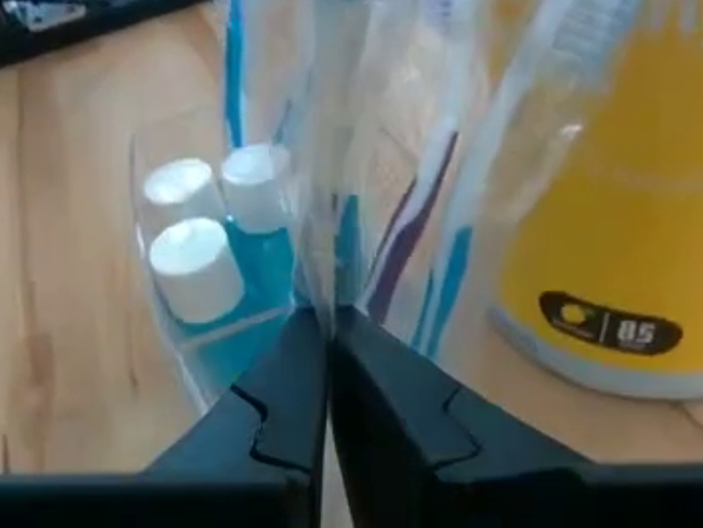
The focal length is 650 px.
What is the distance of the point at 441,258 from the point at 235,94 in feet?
0.458

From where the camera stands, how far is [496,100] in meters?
0.134

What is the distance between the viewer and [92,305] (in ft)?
0.970

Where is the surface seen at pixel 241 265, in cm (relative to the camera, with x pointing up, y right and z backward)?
(0.0, -3.2, -18.3)

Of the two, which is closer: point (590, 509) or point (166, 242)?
point (590, 509)

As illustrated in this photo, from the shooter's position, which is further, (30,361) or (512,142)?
(30,361)

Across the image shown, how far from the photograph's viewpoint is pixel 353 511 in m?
0.094

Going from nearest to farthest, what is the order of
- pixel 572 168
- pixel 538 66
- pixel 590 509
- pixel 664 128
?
pixel 590 509 < pixel 538 66 < pixel 664 128 < pixel 572 168

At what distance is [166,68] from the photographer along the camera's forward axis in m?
0.467

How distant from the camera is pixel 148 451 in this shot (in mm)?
237

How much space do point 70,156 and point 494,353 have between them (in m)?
0.294

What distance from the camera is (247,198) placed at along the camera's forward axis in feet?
0.611

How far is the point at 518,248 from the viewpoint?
0.714 ft

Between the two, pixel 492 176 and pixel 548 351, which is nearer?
pixel 492 176

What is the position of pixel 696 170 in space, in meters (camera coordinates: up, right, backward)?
(0.023, 0.083, -0.165)

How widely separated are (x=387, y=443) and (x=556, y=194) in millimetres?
132

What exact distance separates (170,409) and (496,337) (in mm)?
130

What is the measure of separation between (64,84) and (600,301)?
1.394 ft

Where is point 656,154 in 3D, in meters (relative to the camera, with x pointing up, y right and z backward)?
(0.027, 0.074, -0.165)

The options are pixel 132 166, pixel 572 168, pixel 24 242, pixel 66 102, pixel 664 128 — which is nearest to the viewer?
pixel 664 128

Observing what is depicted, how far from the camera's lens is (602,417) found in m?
0.231

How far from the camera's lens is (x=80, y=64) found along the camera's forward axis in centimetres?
49.3

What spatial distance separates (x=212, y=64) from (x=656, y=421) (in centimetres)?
36.7
